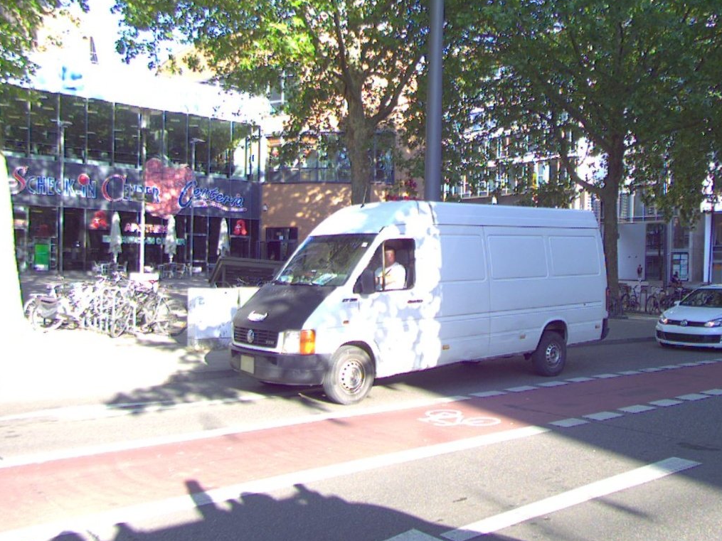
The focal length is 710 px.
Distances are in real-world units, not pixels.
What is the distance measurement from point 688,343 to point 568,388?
325 inches

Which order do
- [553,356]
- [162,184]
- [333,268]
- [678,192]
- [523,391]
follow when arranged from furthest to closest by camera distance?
[162,184] → [678,192] → [553,356] → [333,268] → [523,391]

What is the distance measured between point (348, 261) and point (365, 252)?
137cm

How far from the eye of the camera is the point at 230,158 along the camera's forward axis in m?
45.2

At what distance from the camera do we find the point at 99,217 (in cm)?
4026

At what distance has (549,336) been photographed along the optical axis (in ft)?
35.5

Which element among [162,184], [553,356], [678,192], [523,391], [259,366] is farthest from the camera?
[162,184]

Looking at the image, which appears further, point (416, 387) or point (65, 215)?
point (65, 215)

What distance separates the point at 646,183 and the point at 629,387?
1116 inches

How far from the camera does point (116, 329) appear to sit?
14986mm

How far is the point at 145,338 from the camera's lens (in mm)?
13432

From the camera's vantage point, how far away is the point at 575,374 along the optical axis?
419 inches

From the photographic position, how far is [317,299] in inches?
326

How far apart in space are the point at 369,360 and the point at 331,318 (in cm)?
76

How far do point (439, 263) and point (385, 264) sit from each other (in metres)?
0.72

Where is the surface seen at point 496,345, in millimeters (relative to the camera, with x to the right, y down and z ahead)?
(1938, 1034, 10049)

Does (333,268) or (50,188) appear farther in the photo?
(50,188)

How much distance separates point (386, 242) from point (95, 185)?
3430 centimetres

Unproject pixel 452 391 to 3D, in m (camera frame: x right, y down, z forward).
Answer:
(1.18, 1.52, 9.19)

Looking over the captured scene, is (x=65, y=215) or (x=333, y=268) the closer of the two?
(x=333, y=268)

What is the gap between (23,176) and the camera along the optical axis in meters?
37.9

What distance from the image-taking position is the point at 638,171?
1176 inches

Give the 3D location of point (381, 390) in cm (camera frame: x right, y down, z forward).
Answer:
(27, 150, 915)
